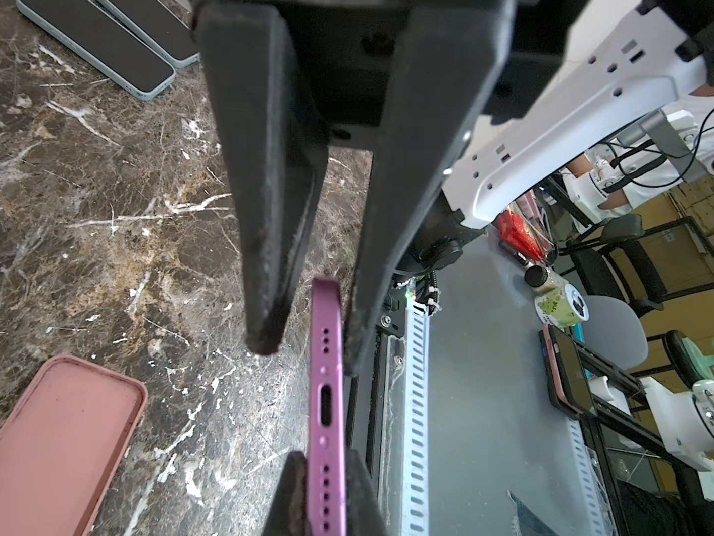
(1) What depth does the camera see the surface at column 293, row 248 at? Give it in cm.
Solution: Close to 10.7 centimeters.
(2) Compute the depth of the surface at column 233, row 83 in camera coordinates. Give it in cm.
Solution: 7.4 centimeters from the camera.
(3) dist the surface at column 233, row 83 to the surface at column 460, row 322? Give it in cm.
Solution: approx 53.6 centimeters
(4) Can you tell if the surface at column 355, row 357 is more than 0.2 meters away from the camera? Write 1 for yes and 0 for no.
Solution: 0
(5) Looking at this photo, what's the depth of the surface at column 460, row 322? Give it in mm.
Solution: The camera is 560 millimeters from the surface at column 460, row 322.
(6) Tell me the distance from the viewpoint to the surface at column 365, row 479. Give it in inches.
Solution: It's about 3.1 inches away.
